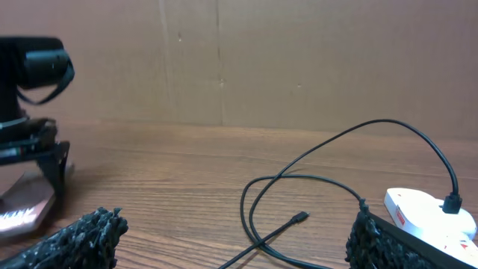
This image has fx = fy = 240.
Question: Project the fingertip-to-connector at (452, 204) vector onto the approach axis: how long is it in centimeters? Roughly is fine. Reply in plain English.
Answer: In the gripper's forward direction, the gap from the tips to the connector at (452, 204) measures 14 cm.

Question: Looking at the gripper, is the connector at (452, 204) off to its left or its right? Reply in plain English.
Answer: Relative to my fingers, the connector at (452, 204) is on my right.

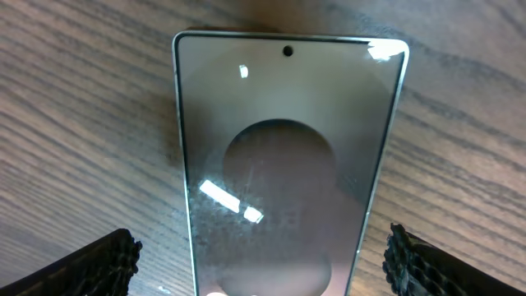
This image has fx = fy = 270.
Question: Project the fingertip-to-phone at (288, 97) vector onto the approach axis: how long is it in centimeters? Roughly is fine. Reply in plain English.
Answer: In the gripper's forward direction, the gap from the tips to the phone measures 3 cm.

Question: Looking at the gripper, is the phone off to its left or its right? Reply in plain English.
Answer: Relative to my fingers, the phone is on my right.

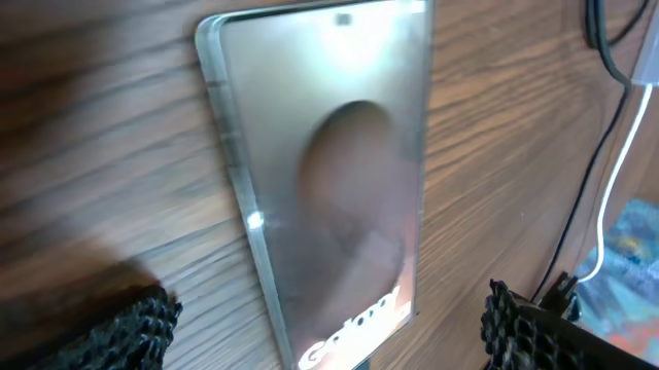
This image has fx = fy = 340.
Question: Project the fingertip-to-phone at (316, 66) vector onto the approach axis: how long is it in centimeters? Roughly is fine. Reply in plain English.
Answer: In the gripper's forward direction, the gap from the tips to the phone measures 3 cm.

